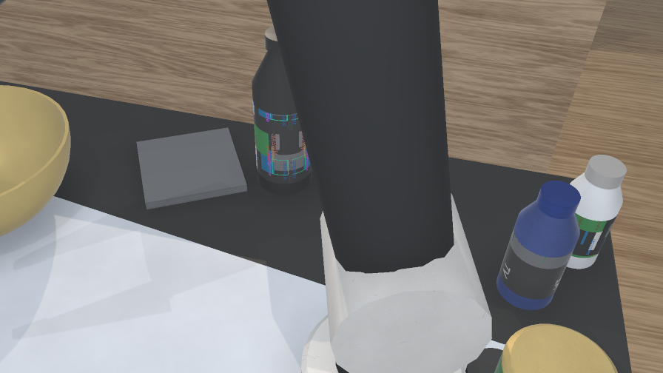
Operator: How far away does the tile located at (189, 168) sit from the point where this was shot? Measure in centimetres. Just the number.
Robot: 64.0
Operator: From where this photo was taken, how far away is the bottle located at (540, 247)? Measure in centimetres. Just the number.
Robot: 48.1
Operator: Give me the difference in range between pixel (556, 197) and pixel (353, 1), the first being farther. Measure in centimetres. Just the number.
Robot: 24.7
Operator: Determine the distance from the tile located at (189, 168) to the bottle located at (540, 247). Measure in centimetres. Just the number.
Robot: 35.5
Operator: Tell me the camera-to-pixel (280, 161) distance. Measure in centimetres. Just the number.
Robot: 59.9
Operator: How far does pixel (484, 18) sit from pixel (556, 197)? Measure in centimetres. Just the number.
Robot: 49.4
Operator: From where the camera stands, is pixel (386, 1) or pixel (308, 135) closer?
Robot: pixel (386, 1)
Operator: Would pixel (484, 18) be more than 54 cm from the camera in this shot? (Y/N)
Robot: Y
